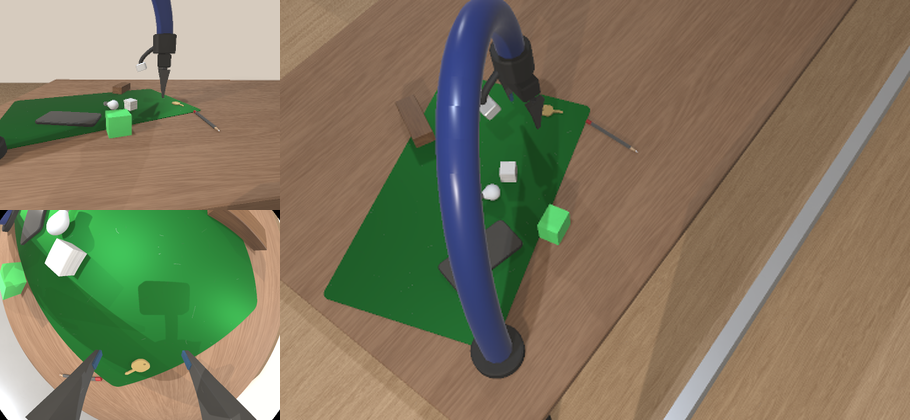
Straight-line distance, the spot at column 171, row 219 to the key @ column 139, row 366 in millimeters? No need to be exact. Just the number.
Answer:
197
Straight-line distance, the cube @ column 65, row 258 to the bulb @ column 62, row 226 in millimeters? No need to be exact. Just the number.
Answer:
51
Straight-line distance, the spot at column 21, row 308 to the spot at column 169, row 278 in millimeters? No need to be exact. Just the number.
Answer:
285
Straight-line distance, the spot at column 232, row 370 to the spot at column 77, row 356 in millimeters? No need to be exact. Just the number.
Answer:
357
